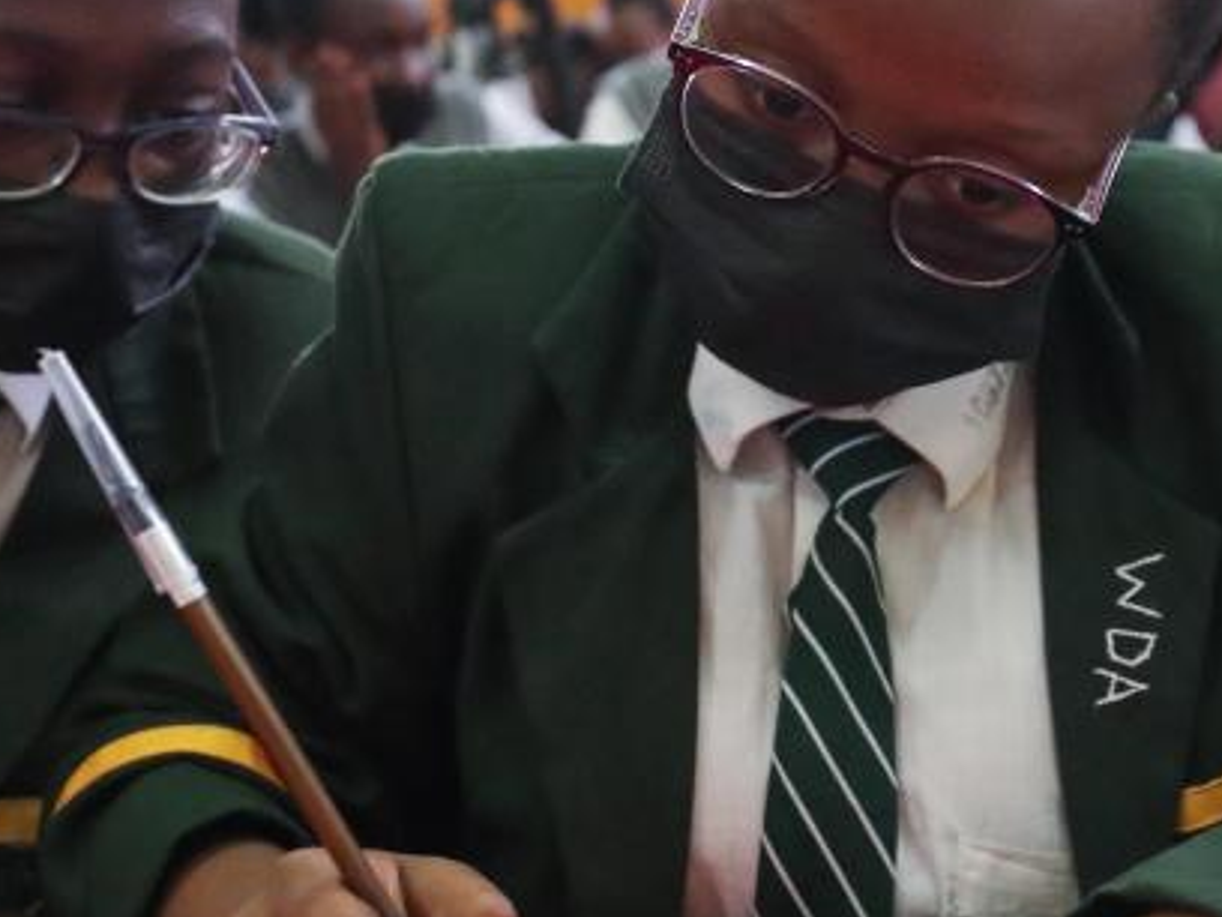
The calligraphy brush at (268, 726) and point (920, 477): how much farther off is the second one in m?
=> 0.163 meters
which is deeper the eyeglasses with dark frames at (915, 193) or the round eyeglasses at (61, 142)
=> the round eyeglasses
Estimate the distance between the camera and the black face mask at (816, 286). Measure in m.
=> 0.844 meters
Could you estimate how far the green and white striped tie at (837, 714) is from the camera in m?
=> 0.871 meters
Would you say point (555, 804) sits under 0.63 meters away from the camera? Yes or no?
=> no
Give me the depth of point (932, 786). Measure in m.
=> 0.883 meters
